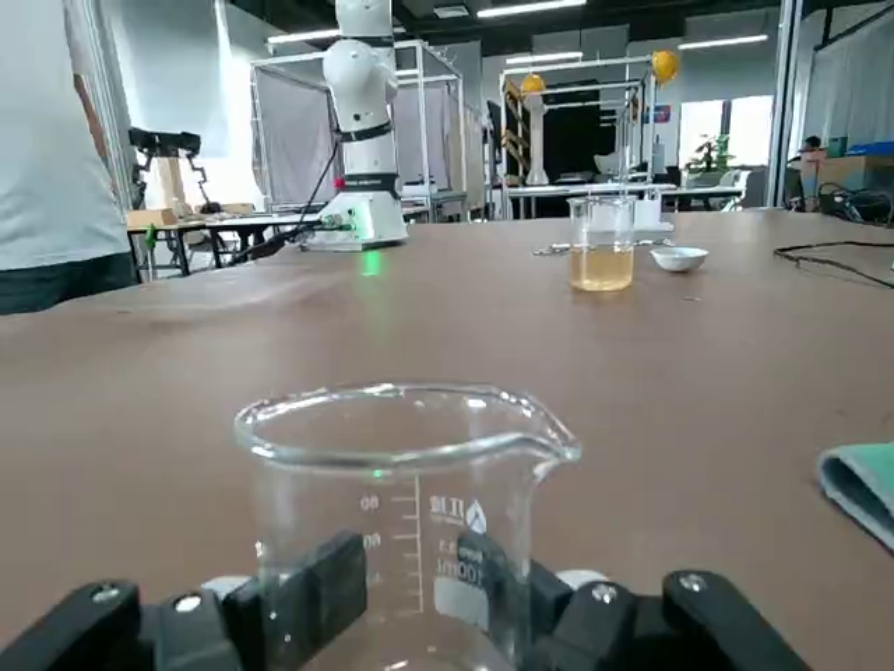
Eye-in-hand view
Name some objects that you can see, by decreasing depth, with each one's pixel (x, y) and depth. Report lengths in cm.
small white dish: [673, 259], 67.3 cm
green cloth: [859, 478], 20.5 cm

